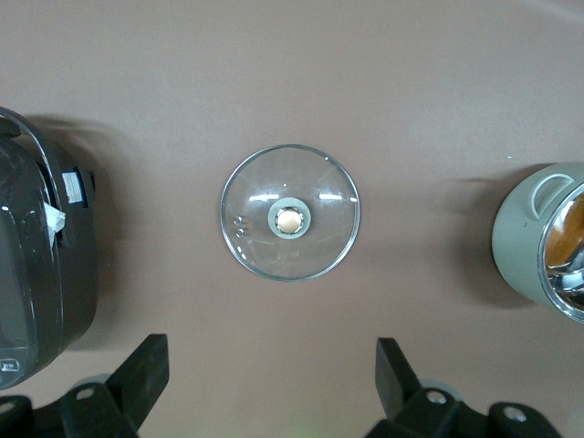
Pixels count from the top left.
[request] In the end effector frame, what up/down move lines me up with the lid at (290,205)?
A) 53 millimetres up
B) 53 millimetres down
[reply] A)
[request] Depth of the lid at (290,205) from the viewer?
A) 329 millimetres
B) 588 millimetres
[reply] B)
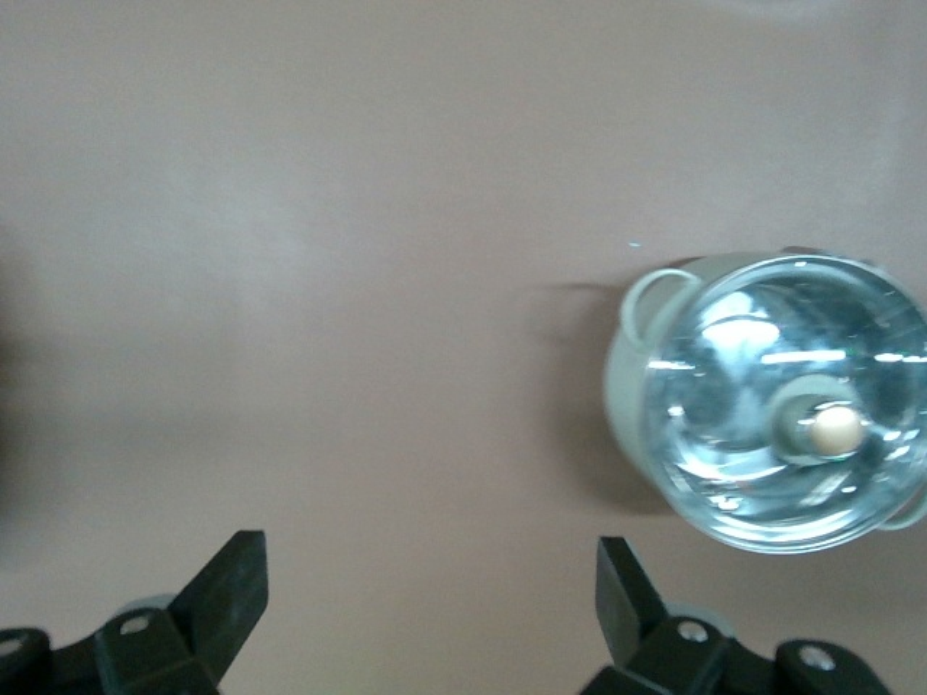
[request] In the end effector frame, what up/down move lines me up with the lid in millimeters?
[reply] 5 millimetres up
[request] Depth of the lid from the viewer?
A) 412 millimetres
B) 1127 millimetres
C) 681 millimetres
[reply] A)
